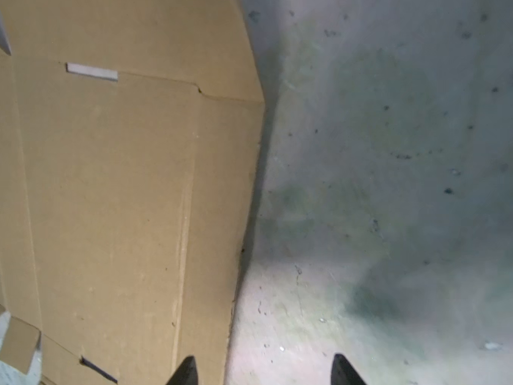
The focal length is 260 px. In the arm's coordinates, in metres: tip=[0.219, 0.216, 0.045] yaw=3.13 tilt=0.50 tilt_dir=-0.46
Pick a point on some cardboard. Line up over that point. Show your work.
Cardboard: at (106, 181)
Spot straight below the gripper: (289, 315)
Error right in the picture: about -0.112 m
Error up in the picture: about 0.057 m
Picture right, in the arm's axes = (cos(yaw), sin(yaw)) = (cos(3.13), sin(3.13)) = (-1.000, 0.012)
Picture up, in the arm's axes = (-sin(yaw), cos(yaw)) = (-0.012, -1.000)
Move = error right * picture right + error up * picture up = -0.112 * (-1.000, 0.012) + 0.057 * (-0.012, -1.000) = (0.111, -0.058) m
Goal = tip + move = (0.219, 0.216) + (0.111, -0.058) = (0.330, 0.158) m
Length of the move = sqrt(0.111^2 + (-0.058)^2) = 0.125 m
Lined up to begin with (within 0.02 m)? 0.125 >= 0.02, so no
